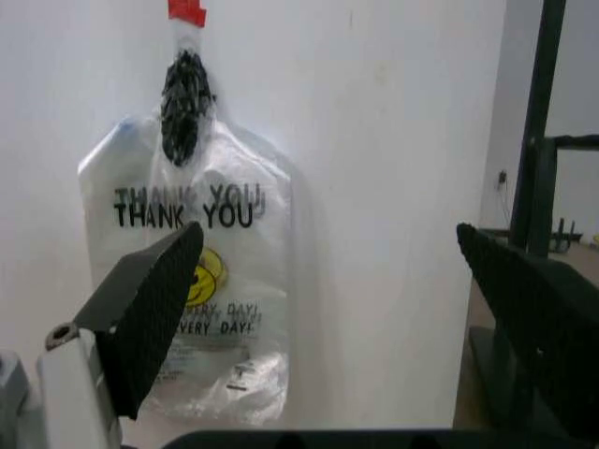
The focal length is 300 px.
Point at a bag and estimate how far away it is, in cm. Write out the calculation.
Location: (169, 168)
Endpoints: (87, 230), (289, 230)
Apparent span = 289 - 87 = 202 px
Physical span ≈ 32.9 cm
Distance = focal length × physical span / apparent span = 300 × 32.9 / 202 = 48.9 cm
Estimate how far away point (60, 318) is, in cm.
54.7
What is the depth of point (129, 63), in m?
0.488
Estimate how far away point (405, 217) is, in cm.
53.5
